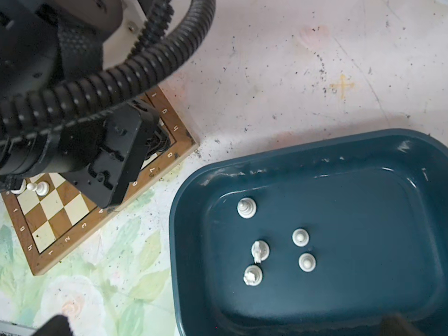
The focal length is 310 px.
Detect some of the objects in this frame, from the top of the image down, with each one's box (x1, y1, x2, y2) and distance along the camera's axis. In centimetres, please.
white chess piece: [237, 198, 256, 219], 32.7 cm
white chess piece: [251, 240, 270, 264], 31.3 cm
white chess piece: [243, 265, 263, 286], 30.9 cm

